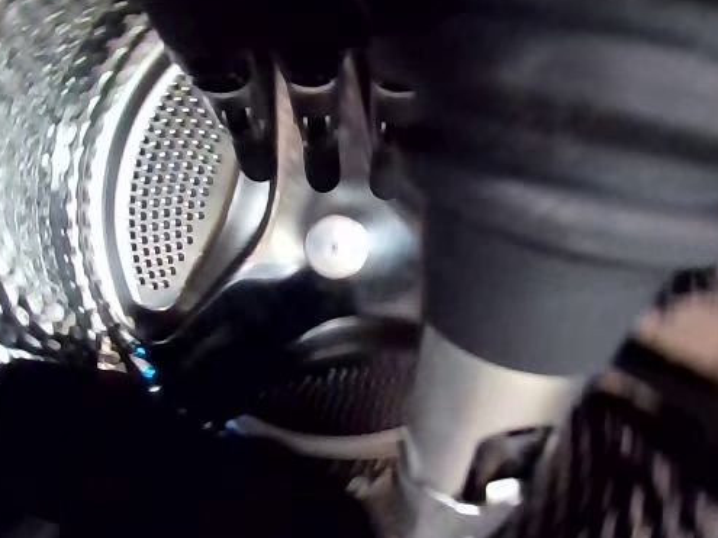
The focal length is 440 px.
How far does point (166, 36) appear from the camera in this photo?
8.0cm

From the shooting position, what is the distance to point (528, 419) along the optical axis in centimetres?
7.6

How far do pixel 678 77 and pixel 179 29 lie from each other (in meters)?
0.07

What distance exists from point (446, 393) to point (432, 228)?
0.135 ft

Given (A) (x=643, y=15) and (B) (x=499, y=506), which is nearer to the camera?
(A) (x=643, y=15)

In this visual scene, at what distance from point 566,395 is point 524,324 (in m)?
0.02

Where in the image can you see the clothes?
(92, 499)

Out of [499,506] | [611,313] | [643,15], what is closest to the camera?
[643,15]

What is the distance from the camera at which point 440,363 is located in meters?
0.09

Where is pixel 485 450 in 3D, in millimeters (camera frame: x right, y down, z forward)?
(24, 35, 84)

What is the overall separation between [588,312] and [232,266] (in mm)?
420

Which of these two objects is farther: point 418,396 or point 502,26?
point 418,396

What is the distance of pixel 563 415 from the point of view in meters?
0.08

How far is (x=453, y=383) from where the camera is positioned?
0.284 feet

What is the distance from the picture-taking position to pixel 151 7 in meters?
0.07

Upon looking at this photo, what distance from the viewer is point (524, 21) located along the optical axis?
0.04 meters

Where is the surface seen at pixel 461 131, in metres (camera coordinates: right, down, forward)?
(0.012, -0.016, 0.052)

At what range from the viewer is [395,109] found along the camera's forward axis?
0.08 meters
